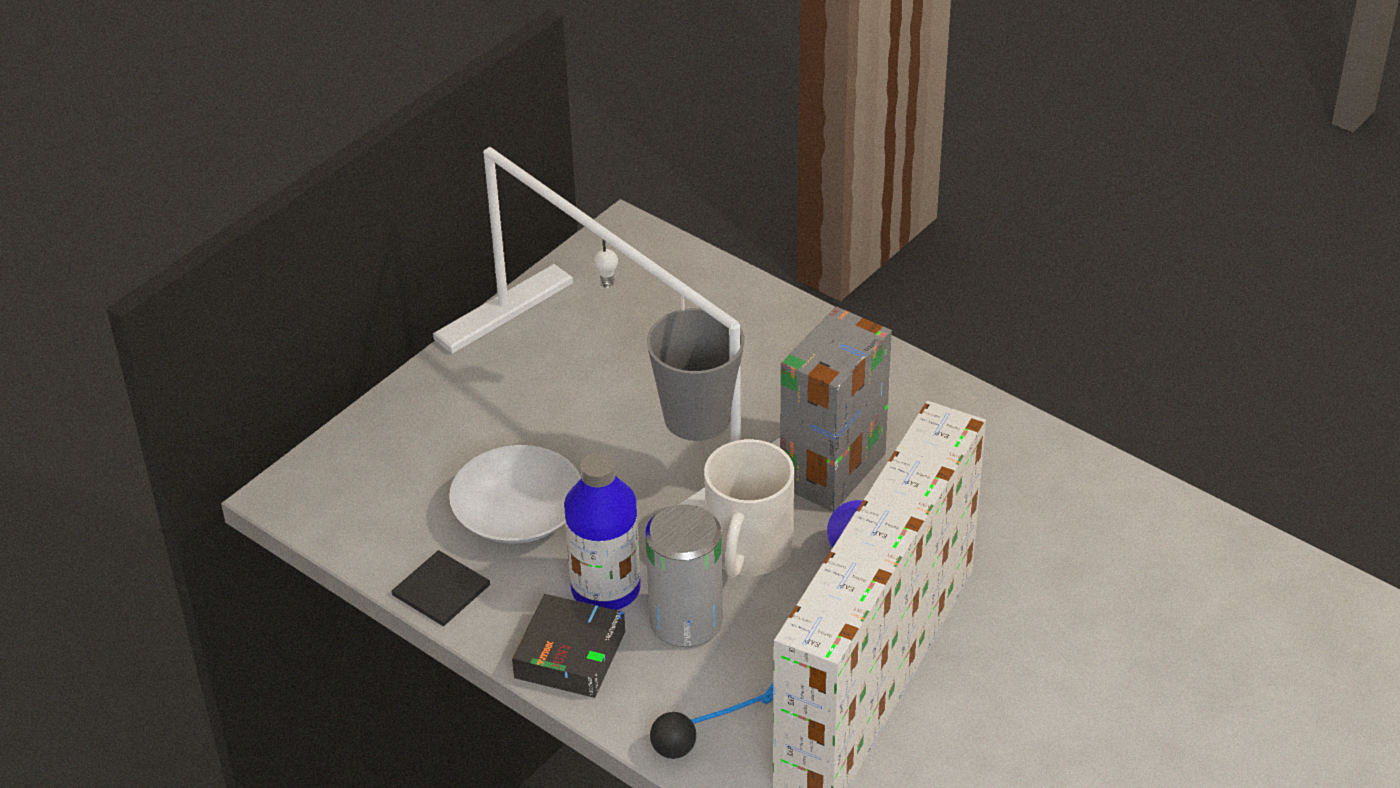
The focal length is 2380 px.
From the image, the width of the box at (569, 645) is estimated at 0.3 feet.
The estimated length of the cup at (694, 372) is 0.4 feet.
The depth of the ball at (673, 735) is 6.6 feet.
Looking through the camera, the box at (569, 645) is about 6.8 feet away.
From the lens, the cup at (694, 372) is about 6.9 feet away.
